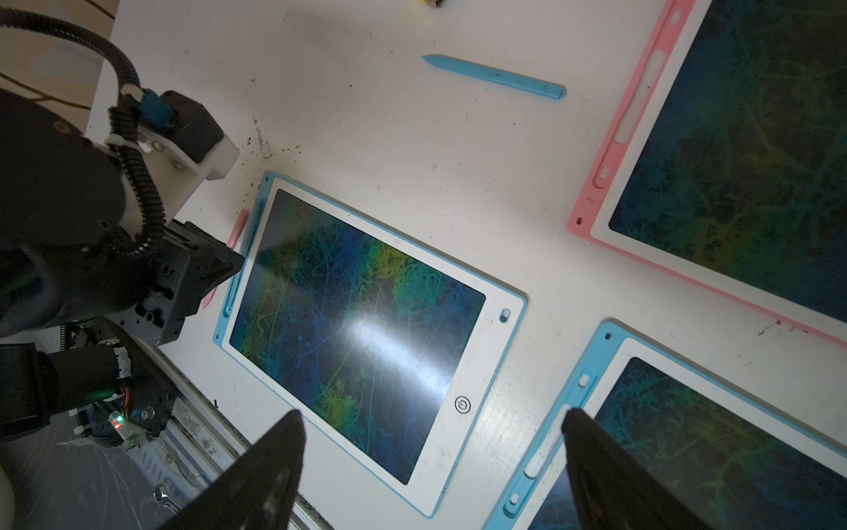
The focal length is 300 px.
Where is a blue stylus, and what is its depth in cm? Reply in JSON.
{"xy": [534, 85], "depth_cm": 22.5}
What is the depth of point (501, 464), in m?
0.228
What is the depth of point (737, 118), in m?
0.183
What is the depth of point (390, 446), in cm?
25.8
